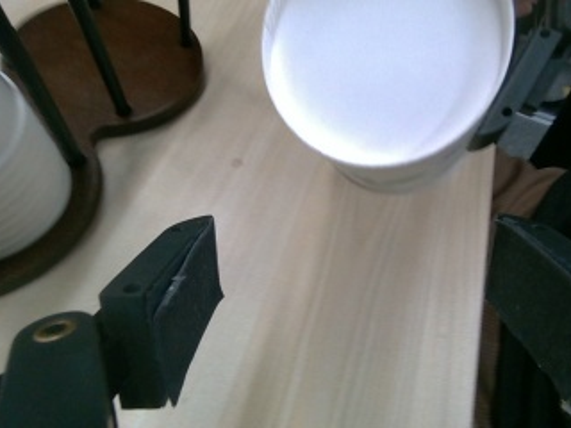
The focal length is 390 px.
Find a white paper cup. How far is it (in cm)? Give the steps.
Pixel: (386, 68)
Edges: (272, 95), (495, 95)
Size in the image = 495 - 272 = 223 px
Physical size ≈ 4.8 cm
Distance from the camera = focal length × physical size / size in the image = 390 × 4.8 / 223 = 8.4 cm
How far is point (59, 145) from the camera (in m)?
0.173
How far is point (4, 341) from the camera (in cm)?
15.7
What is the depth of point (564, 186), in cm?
31.8
